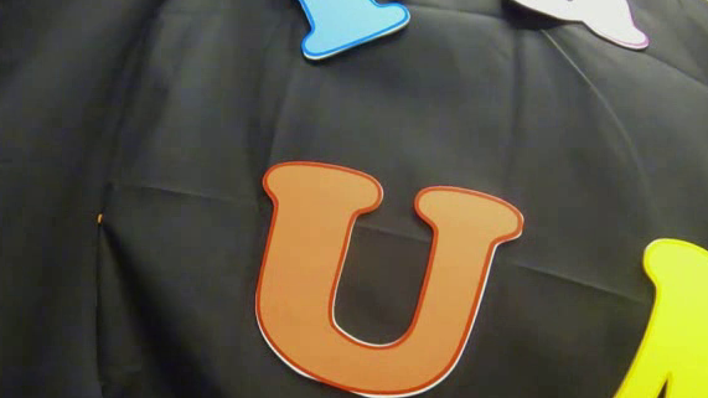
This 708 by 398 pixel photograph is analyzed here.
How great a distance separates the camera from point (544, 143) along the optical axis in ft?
1.47

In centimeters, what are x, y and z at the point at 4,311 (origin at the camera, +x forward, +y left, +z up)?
(37.8, 49.1, -14.3)

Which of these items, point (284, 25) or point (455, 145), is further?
point (284, 25)

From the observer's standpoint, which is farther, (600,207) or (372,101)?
(372,101)

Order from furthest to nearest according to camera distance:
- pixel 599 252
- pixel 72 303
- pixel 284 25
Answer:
pixel 284 25, pixel 72 303, pixel 599 252

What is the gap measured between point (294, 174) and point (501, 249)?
0.880 feet

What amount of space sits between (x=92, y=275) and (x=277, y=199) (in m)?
0.32

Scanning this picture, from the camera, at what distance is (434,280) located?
1.421 feet

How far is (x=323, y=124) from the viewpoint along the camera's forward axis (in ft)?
1.68

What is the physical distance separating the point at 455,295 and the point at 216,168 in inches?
14.15

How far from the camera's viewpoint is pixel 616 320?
373 mm

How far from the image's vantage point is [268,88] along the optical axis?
0.54 metres

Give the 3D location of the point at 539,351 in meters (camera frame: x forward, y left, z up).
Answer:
(0.386, -0.220, -0.175)

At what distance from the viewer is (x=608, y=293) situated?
1.259 ft

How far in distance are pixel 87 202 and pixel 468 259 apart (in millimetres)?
538

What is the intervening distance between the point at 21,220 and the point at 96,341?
0.25 meters

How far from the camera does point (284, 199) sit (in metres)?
0.49

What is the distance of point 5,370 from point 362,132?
637mm

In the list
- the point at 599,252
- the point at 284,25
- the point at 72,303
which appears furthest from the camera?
the point at 284,25

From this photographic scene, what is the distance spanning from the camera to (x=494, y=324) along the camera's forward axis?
40.7 centimetres

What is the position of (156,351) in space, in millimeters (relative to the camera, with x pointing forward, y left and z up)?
(484, 287, -243)

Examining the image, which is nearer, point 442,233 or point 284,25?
point 442,233

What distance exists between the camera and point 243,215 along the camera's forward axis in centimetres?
50.2
